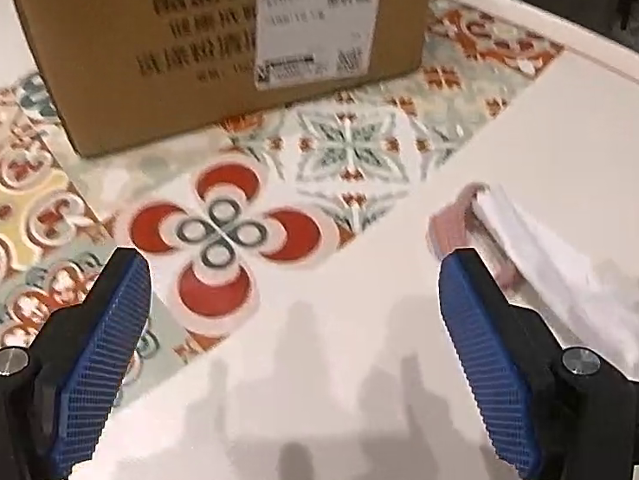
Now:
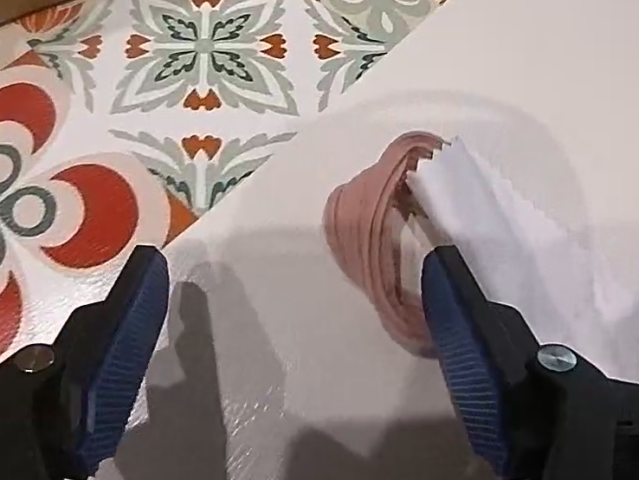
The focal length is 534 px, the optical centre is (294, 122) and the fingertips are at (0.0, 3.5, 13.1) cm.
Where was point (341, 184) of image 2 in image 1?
[435, 213]
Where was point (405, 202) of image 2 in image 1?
[472, 225]
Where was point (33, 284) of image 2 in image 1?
[257, 273]
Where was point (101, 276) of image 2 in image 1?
[300, 267]
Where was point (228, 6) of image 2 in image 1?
[361, 121]
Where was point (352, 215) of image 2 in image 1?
[444, 227]
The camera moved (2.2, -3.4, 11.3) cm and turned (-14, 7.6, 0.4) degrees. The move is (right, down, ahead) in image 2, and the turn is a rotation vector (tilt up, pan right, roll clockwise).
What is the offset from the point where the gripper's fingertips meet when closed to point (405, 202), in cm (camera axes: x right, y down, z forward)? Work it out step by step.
Same point in image 1: (472, 225)
Lens distortion: small
Without the rotation = (472, 225) rotated by (14, -7.6, -0.4) degrees = (394, 91)
Disparity in y = 91 - 202 = -111 px
Pixels from centre = 91 - 122 = -31 px
Depth = (focal length * move down - pixels from centre * move ahead) / disparity = (534 * (-3.4) - (-31) * 11.3) / (-111) = (-1815.6 - (-350.3)) / (-111) = -1465.3 / (-111) = 13.2 cm
Right of the camera = (x - centre x) * depth / focal length = (405 - 294) * 13.2 / 534 = 2.7 cm
Down from the camera = (y - centre y) * depth / focal length = (202 - 122) * 13.2 / 534 = 2.0 cm
From the fingertips = (right, down, depth) - fingertips = (2.7, 2.0, 13.2) - (0.0, 3.5, 13.1) = (2.7, -1.5, 0.1) cm
Would the fingertips close on that exact spot? maybe
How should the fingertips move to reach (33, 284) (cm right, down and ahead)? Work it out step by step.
Same point in image 1: (257, 273)
Lens distortion: too large to triangulate
Depth ≈ 12.8 cm
Right of the camera ≈ -7.1 cm
Down from the camera ≈ 4.4 cm
From the fingertips = (right, down, depth) - fingertips = (-7.1, 4.4, 12.8) - (0.0, 3.5, 13.1) = (-7.1, 0.9, -0.3) cm
Would the fingertips close on that exact spot? no
